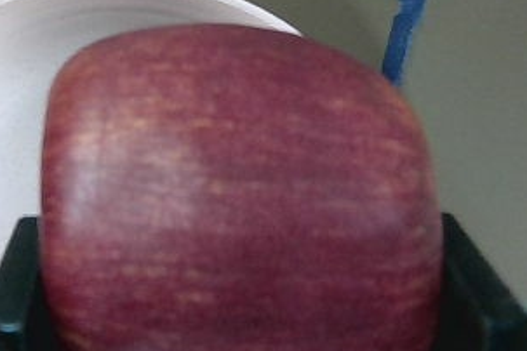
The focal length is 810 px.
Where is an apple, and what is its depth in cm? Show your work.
Location: (240, 223)
Edges: (40, 236), (440, 236)
Apparent size = 440 - 40 = 400 px
Actual size ≈ 6.5 cm
Distance = focal length × actual size / apparent size = 810 × 6.5 / 400 = 13.2 cm
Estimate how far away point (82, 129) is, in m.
0.130
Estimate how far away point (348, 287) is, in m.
0.123
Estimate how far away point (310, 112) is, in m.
0.129
